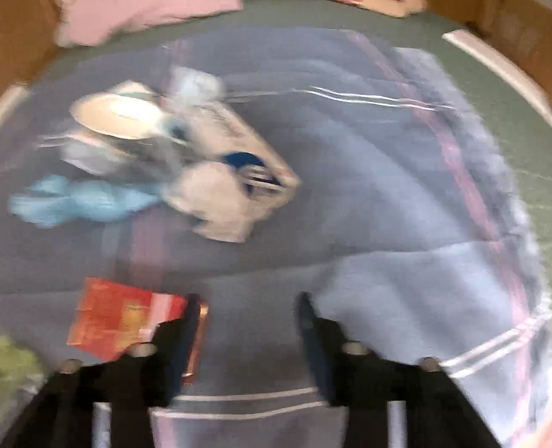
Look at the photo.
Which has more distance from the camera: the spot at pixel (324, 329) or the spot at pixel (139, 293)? the spot at pixel (139, 293)
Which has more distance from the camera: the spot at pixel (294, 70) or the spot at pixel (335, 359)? the spot at pixel (294, 70)
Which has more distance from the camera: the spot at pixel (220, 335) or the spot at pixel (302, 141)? the spot at pixel (302, 141)
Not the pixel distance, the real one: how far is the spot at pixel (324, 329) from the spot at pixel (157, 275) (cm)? 13.8 centimetres
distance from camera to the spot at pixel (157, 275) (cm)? 17.8 centimetres
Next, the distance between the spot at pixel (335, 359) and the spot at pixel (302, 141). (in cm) 20.7 centimetres
